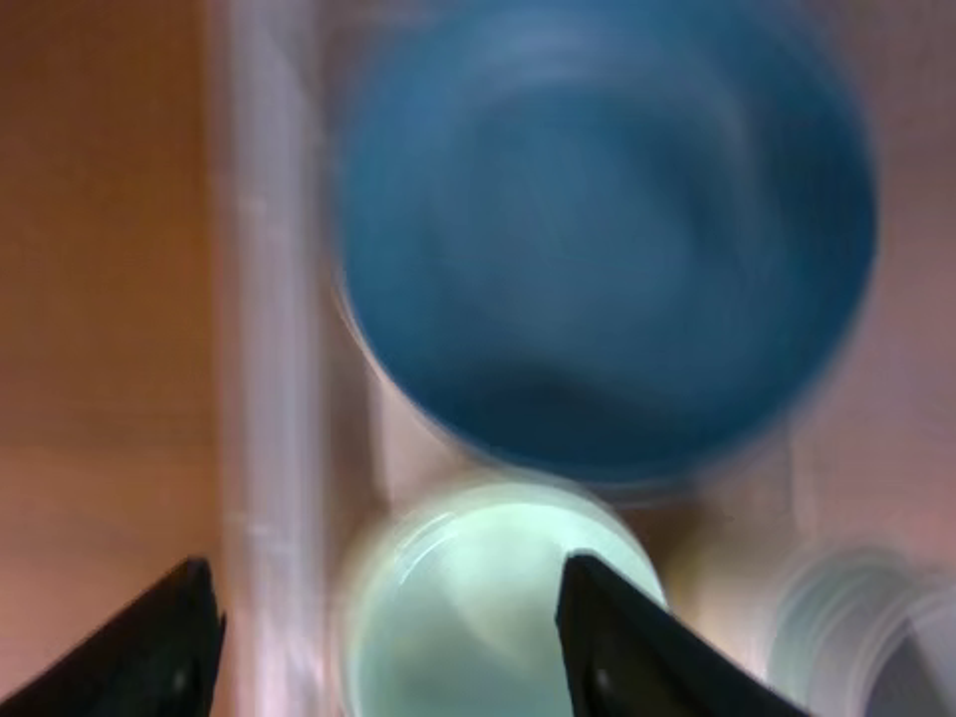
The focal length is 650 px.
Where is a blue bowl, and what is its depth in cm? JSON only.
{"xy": [608, 192], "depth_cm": 28.9}
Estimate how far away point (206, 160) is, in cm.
29.6
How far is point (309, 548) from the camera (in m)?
0.296
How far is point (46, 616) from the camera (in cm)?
28.4
